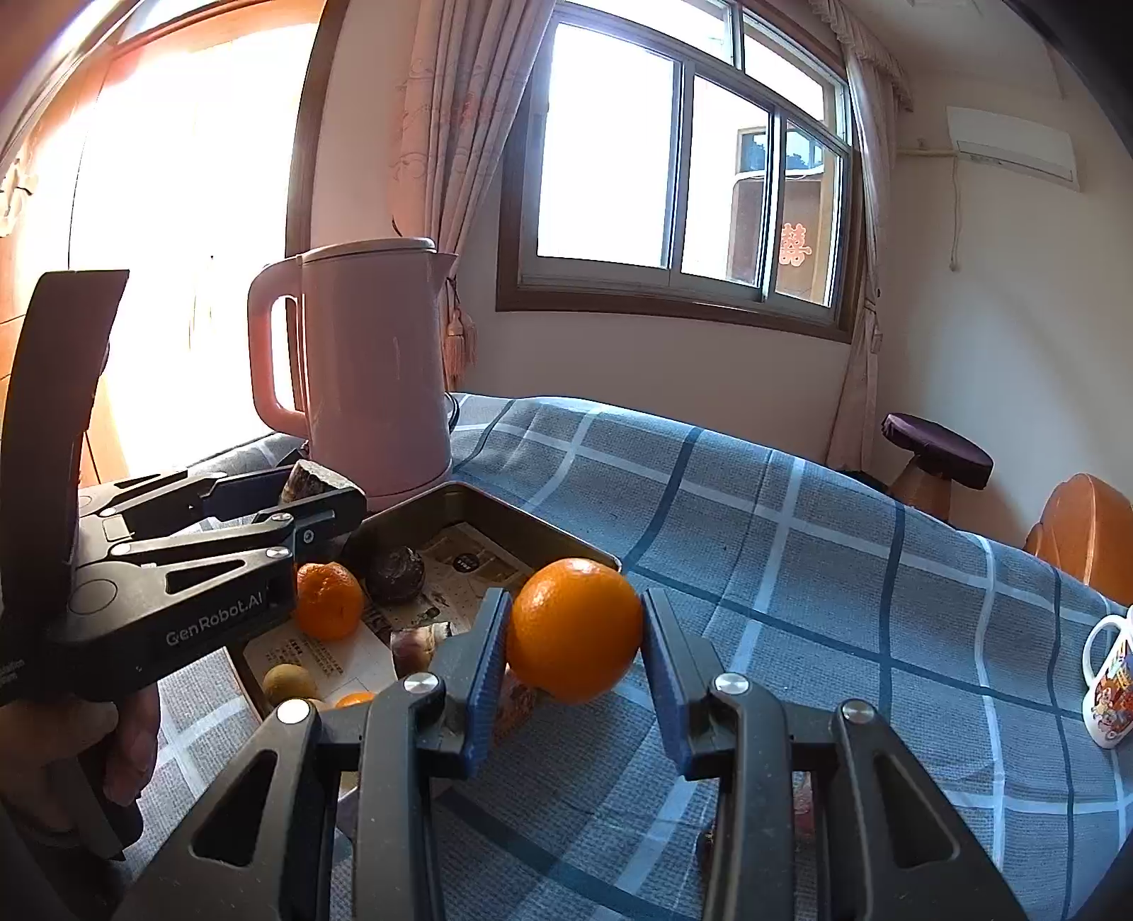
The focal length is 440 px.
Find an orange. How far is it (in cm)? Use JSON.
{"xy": [576, 615], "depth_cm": 10.2}
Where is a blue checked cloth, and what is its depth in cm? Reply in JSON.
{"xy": [823, 589], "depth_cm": 29.3}
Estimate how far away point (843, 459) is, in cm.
206.1
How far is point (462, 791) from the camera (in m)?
0.157
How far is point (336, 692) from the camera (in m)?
0.192
